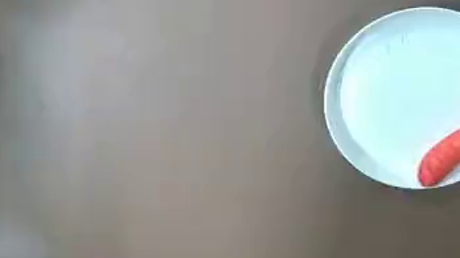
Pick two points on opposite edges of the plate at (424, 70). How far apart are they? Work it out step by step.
Physical span ≈ 13.7 cm
Edges: (369, 24), (448, 132)
Apparent span = √((448 - 369)² + (132 - 24)²) = 134 px
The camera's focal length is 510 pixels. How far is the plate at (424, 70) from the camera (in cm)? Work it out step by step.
Distance from the camera = focal length × physical span / apparent span = 510 × 13.7 / 134 = 52.1 cm
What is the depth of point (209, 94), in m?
0.55
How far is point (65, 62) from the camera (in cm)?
56.8
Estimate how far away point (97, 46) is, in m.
0.56
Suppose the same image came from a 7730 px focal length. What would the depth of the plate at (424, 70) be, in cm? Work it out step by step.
Distance from the camera = focal length × physical span / apparent span = 7730 × 13.7 / 134 = 790.3 cm
